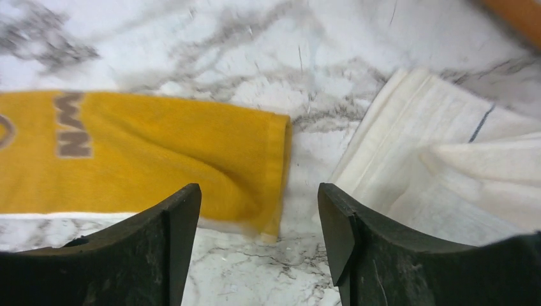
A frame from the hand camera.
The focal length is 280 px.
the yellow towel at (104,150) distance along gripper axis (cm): 9
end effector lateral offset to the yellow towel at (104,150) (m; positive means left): 0.15
